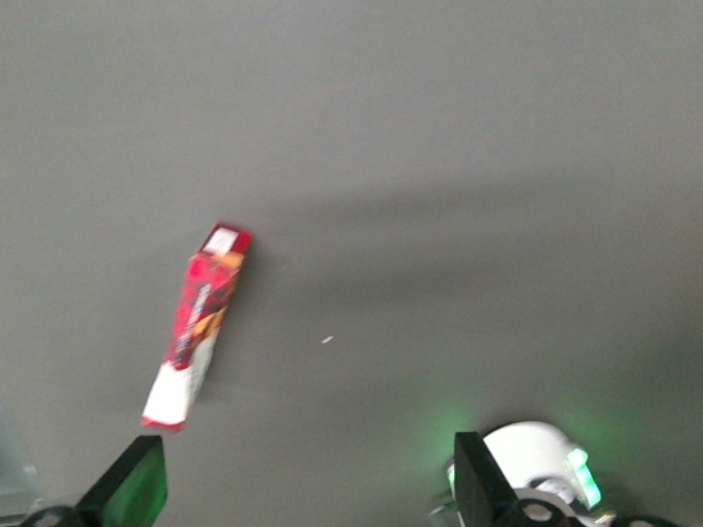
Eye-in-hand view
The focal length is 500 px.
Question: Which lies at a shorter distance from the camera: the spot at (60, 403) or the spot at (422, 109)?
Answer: the spot at (422, 109)

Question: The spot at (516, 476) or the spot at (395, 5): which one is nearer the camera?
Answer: the spot at (395, 5)

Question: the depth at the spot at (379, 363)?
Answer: 24.9 in

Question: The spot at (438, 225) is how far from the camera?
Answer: 22.1 in

